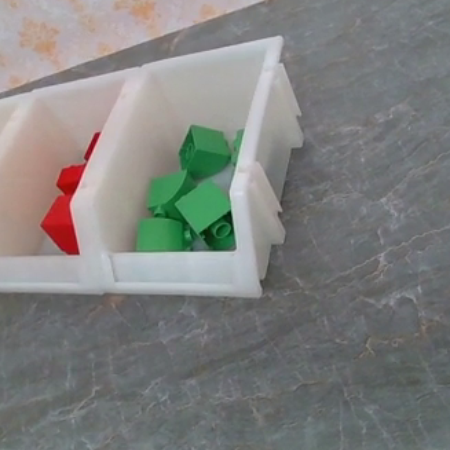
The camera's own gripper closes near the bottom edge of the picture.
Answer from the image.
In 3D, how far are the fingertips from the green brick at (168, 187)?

Close to 32cm.

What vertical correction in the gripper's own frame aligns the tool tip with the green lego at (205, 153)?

Move the gripper 5cm down.

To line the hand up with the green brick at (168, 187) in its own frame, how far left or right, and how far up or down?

Move 3cm to the left and 7cm down.

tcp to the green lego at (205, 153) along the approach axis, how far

I'd say 34cm.

